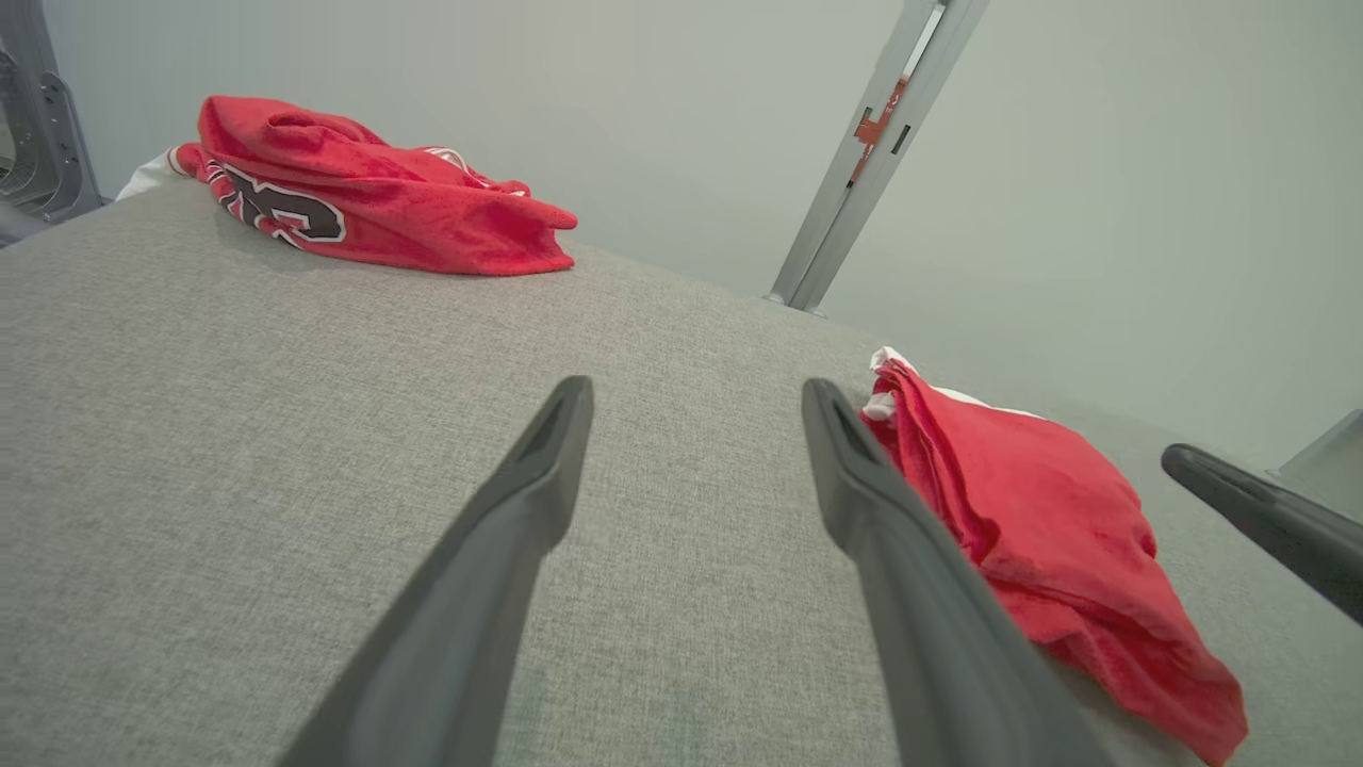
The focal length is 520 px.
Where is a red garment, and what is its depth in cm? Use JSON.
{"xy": [366, 200], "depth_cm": 26.2}
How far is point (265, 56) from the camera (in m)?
0.59
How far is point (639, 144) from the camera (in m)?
0.63
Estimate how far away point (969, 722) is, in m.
0.05
